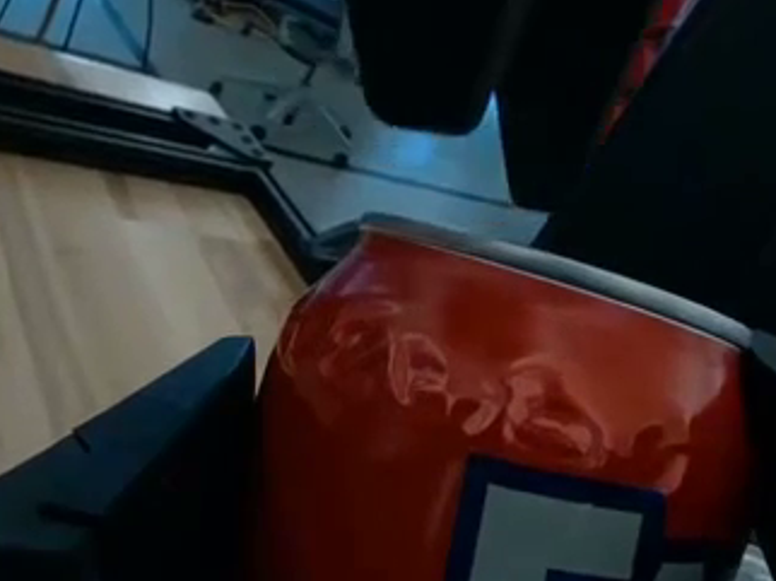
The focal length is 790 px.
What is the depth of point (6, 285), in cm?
35.7
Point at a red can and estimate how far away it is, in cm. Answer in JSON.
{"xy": [497, 519], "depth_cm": 7.8}
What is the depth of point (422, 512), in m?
0.079
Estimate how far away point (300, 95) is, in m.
3.405
